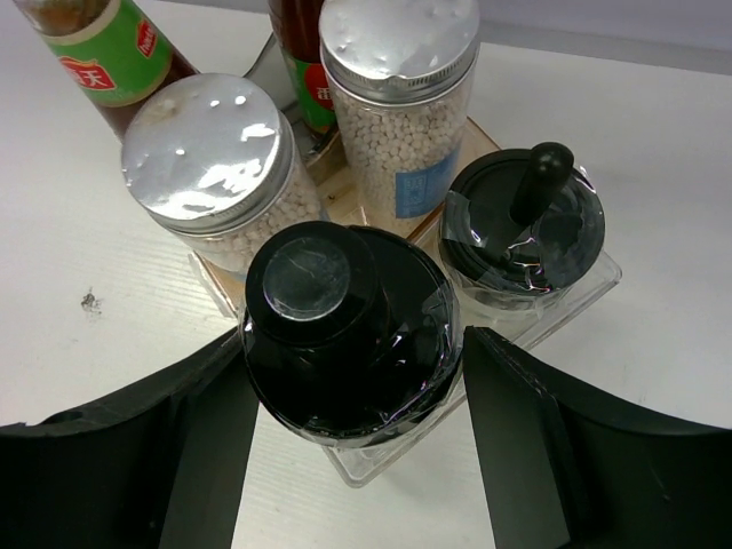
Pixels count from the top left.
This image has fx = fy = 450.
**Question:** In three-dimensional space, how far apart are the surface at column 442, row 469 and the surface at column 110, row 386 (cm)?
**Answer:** 21.1 centimeters

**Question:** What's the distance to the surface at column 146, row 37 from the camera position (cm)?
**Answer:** 17.6 centimeters

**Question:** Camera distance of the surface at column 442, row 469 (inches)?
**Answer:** 9.9 inches

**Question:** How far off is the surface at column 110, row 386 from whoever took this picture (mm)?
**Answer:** 284 millimeters

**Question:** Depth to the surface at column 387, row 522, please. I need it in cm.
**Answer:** 24.5 centimeters

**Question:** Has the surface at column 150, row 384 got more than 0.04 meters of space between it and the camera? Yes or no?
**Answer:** yes

